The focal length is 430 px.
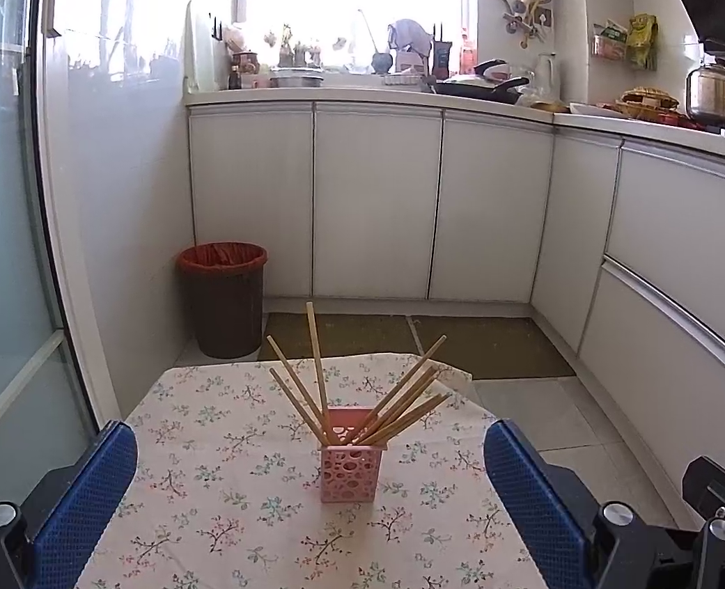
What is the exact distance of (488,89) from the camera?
1.315m

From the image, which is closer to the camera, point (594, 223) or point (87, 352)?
point (87, 352)

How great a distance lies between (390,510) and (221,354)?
0.888 m

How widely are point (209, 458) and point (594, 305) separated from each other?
3.483 feet

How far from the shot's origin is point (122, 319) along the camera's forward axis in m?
0.840

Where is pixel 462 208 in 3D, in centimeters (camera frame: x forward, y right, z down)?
(137.5, 33.4, -28.2)

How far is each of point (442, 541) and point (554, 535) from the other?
0.433 meters

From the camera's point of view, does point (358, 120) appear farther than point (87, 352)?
Yes

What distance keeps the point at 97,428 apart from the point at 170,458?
131 millimetres

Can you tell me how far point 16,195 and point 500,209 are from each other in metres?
1.343

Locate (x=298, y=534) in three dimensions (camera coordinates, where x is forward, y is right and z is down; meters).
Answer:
(0.434, -0.067, 0.275)

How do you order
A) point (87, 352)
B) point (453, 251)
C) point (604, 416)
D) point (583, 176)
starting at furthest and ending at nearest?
1. point (453, 251)
2. point (583, 176)
3. point (604, 416)
4. point (87, 352)

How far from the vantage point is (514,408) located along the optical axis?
1091 mm

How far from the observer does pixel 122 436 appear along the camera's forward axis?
9.5 cm

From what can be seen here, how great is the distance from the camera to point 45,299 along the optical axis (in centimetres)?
43.2

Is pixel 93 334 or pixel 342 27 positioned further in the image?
pixel 342 27

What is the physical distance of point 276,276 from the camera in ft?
4.705

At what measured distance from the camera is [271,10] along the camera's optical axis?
1.608 m

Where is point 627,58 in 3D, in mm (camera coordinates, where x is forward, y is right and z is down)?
(1299, 1106, -949)

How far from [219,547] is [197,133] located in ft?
3.920

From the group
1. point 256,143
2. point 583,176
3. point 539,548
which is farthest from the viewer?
point 256,143

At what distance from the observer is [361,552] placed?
16.42 inches

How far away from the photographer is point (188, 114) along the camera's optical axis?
46.68 inches
